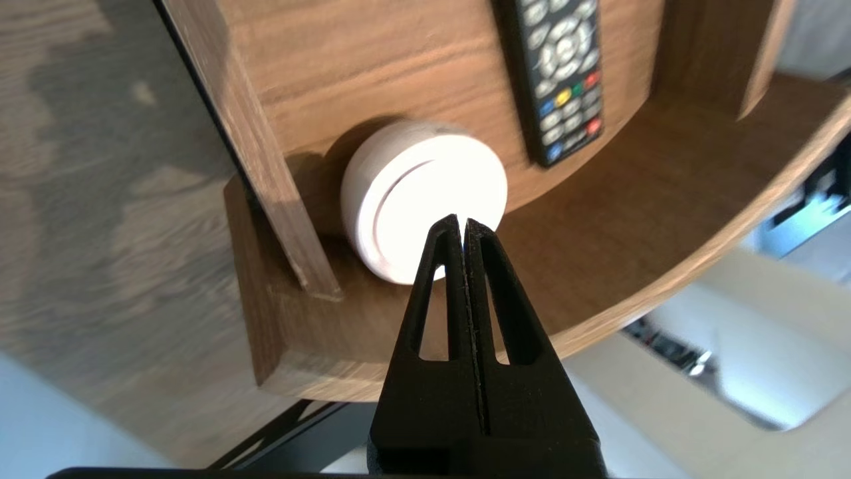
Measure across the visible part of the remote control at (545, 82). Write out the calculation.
Physical size ≈ 5.3 cm
Edges: (511, 84), (600, 80)
Size in the image = √((600 − 511)² + (84 − 80)²) = 89 px
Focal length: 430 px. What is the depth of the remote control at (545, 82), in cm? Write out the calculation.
Depth = focal length × physical size / size in the image = 430 × 5.3 / 89 = 25.6 cm
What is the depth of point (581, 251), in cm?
25.9
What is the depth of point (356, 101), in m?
0.218
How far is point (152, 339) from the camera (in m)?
0.765
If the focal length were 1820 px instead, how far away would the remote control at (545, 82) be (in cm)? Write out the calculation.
Depth = focal length × physical size / size in the image = 1820 × 5.3 / 89 = 108.4 cm
